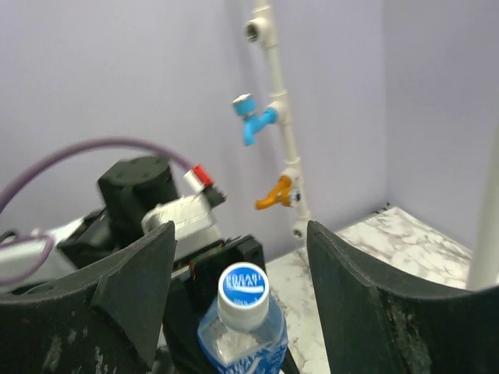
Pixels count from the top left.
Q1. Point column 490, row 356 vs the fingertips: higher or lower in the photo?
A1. lower

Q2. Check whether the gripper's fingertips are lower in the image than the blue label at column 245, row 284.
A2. no

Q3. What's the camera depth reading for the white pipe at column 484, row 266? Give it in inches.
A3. 12.2

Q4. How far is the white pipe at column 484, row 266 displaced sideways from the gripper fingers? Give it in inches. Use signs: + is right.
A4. +9.6

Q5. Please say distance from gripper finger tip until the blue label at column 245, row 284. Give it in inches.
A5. 1.6

